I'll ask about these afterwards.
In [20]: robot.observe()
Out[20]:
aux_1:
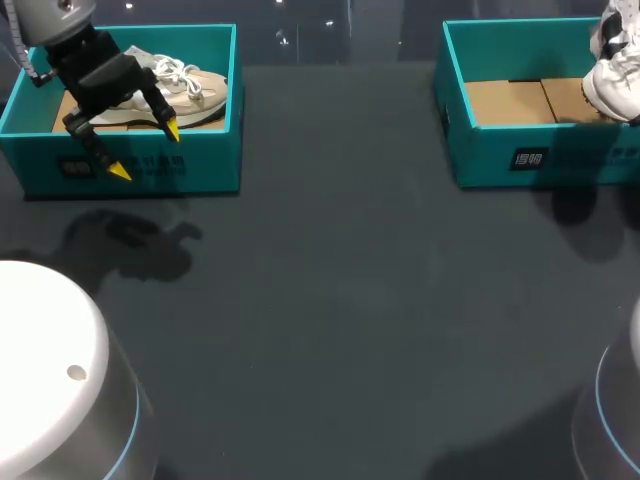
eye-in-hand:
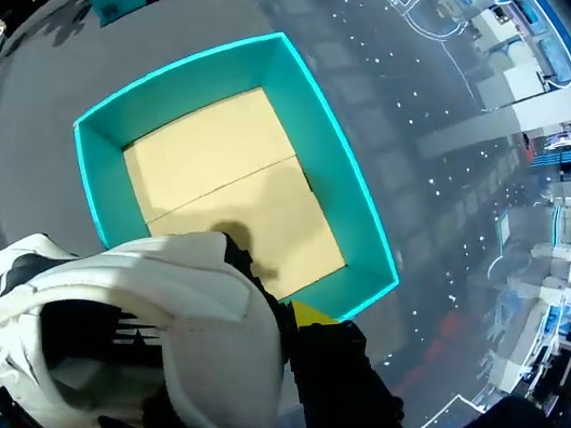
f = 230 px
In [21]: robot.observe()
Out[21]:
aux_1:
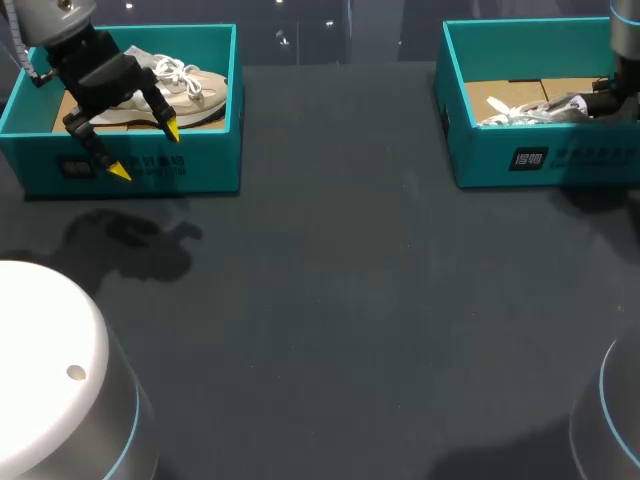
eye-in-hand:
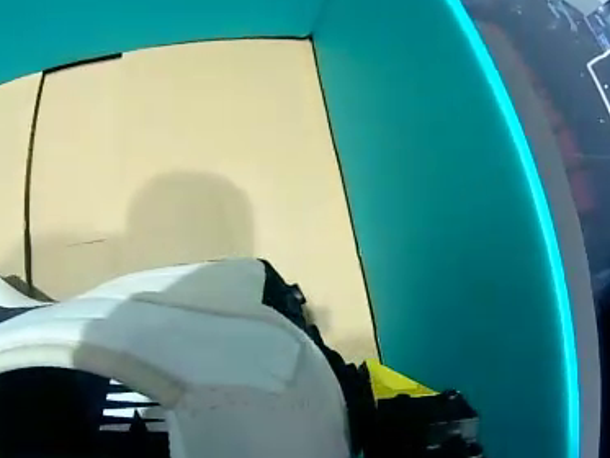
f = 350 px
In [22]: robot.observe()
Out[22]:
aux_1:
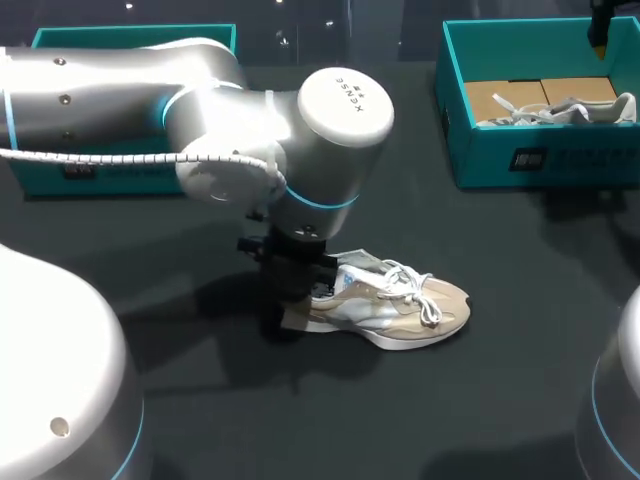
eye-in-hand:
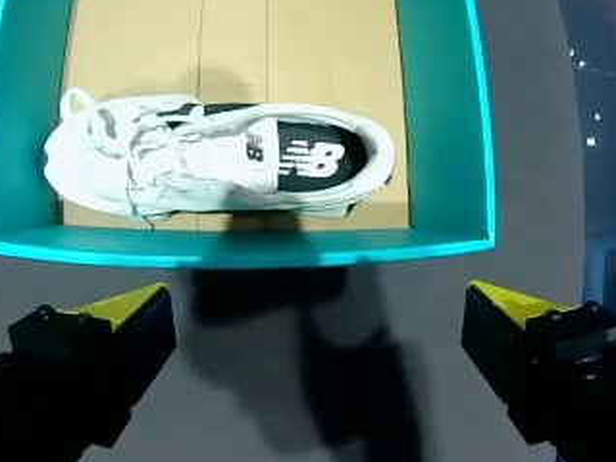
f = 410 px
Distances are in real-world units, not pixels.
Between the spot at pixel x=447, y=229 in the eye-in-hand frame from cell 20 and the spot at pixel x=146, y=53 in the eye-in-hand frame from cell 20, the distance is 0.79 meters.
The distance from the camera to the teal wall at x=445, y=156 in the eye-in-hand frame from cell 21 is 0.12 meters.
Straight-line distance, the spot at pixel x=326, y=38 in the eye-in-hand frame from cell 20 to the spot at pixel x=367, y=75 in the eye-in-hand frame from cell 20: 0.13 meters.
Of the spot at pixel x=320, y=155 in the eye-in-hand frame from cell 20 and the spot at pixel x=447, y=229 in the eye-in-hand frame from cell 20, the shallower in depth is the spot at pixel x=320, y=155 in the eye-in-hand frame from cell 20.
